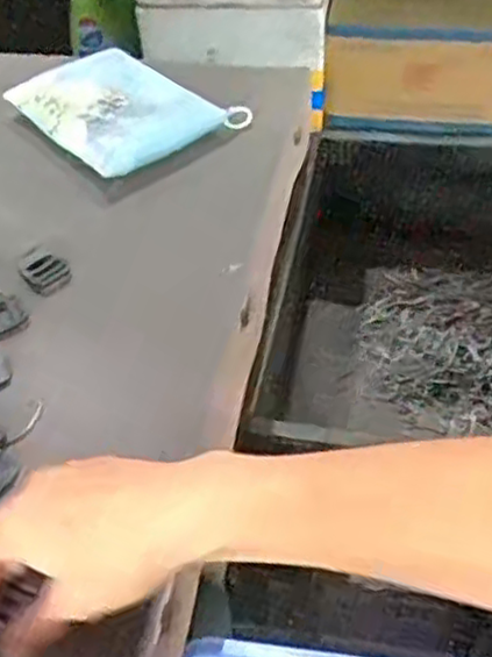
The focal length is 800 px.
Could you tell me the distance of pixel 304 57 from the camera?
1.681 m

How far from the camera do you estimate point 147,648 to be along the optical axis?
39.4 centimetres

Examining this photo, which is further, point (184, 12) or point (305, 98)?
point (184, 12)

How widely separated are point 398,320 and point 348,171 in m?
0.154

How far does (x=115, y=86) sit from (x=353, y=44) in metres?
1.121

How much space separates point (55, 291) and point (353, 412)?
0.874 ft

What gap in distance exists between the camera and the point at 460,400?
26.60 inches

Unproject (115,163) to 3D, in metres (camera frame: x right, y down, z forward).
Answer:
(-0.099, -0.126, 0.596)

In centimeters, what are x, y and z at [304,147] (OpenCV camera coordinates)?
(5.0, -15.5, 67.5)

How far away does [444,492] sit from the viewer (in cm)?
33.4

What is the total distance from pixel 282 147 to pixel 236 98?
2.23 inches

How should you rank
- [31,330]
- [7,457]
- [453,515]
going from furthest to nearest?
1. [31,330]
2. [7,457]
3. [453,515]

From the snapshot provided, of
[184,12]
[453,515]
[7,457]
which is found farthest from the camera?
[184,12]

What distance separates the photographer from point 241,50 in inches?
64.36

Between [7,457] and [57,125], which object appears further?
[57,125]

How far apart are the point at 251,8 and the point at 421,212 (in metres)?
0.982

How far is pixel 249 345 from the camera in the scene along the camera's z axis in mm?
526

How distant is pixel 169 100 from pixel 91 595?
0.432 m

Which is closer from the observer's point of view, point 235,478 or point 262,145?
point 235,478

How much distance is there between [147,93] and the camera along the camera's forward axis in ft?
2.159

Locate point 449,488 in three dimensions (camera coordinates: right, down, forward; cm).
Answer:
(8.2, 6.4, 33.4)

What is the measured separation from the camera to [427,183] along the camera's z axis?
0.761 m

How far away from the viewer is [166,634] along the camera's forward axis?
0.402 metres
